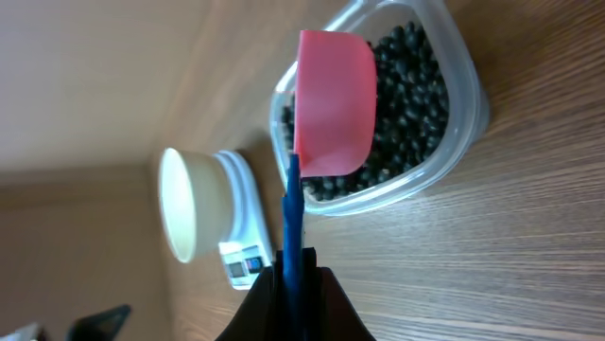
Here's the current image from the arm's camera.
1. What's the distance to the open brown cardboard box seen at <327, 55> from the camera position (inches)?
Not in the image
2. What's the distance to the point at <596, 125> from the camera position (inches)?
6.2
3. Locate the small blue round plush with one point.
Not found
